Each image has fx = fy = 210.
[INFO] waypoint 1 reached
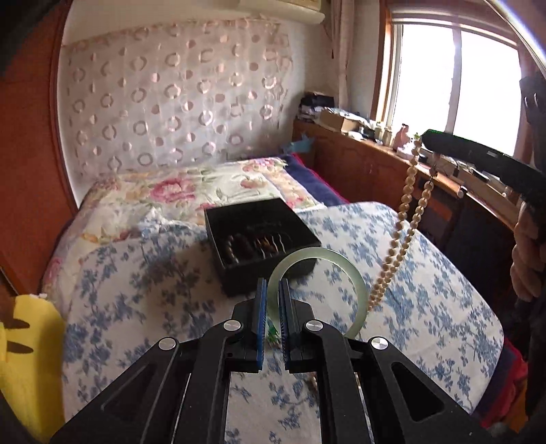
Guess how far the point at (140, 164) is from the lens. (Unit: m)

1.68 metres.

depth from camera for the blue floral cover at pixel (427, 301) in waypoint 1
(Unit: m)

0.26 metres.

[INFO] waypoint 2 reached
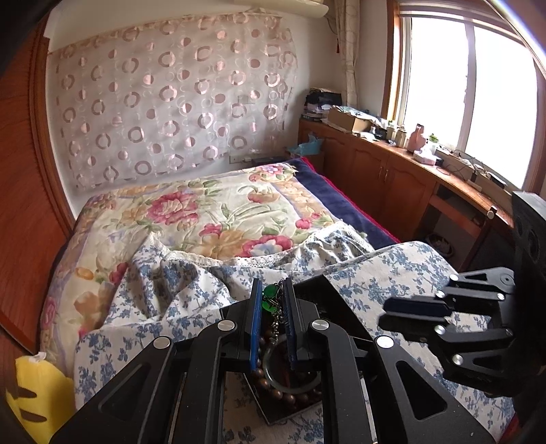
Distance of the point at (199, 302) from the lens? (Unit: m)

0.47 metres.

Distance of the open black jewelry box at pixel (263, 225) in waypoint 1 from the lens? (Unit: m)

0.35 metres.

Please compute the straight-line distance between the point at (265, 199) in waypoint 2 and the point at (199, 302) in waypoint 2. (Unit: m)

0.68 metres.

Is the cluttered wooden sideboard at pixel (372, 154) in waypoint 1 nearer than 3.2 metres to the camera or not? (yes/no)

Yes.

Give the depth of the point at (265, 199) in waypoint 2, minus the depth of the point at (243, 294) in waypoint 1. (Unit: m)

0.78 metres.

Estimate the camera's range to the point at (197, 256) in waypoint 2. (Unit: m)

0.65 metres.

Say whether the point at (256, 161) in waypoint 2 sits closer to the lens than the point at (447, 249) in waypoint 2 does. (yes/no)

No.

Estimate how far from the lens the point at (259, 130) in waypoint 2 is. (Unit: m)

1.86 metres.

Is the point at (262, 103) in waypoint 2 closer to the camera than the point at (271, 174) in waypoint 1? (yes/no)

No.

